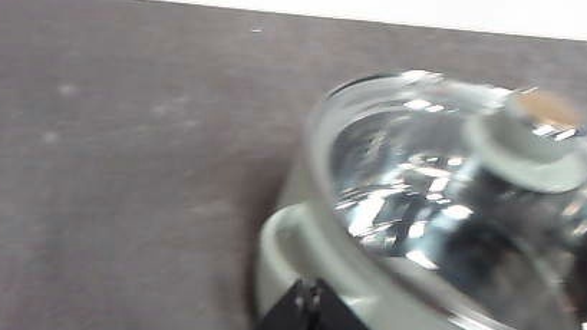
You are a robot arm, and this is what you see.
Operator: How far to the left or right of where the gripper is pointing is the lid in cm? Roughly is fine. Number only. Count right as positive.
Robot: +12
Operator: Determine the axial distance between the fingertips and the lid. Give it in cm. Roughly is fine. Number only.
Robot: 34
